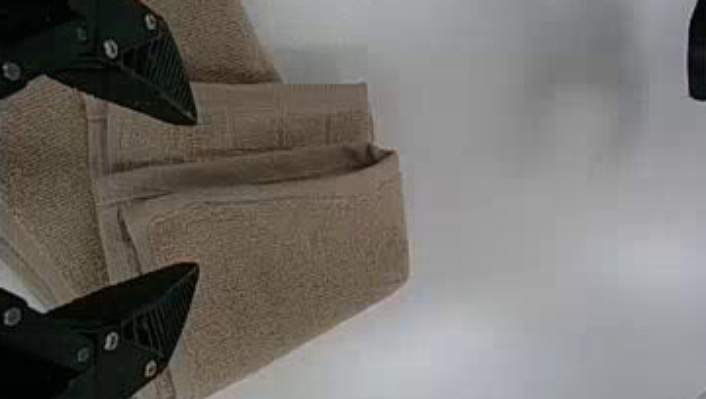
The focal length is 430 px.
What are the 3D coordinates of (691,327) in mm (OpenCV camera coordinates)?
(426, 161, 535)

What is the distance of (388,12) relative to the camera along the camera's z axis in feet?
0.968

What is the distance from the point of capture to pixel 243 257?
236mm

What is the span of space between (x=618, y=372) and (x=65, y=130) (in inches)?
22.42

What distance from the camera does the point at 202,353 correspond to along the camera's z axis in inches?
9.19

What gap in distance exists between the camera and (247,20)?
242 mm

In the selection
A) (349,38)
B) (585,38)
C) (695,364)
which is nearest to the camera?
(349,38)

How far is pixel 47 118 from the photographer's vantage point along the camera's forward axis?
0.692 ft

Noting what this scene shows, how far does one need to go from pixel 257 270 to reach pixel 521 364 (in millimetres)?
297

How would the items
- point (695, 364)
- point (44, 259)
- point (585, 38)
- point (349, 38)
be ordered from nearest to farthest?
1. point (44, 259)
2. point (349, 38)
3. point (585, 38)
4. point (695, 364)

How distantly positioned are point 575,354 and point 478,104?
29.0 cm

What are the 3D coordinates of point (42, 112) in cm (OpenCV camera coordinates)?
(-15.7, -4.4, 21.1)

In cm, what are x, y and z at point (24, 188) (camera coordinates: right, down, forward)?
(-16.9, -0.6, 21.5)

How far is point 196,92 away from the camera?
0.228 metres

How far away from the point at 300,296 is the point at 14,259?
15.4cm

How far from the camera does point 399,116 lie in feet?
1.022

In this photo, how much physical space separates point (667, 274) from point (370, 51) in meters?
0.452

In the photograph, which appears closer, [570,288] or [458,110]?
[458,110]

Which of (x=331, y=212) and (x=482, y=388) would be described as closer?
(x=331, y=212)

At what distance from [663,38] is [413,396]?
431 millimetres

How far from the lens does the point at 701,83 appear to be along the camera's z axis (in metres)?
0.284

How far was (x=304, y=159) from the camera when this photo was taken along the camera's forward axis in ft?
0.839

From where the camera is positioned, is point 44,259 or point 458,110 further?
point 458,110
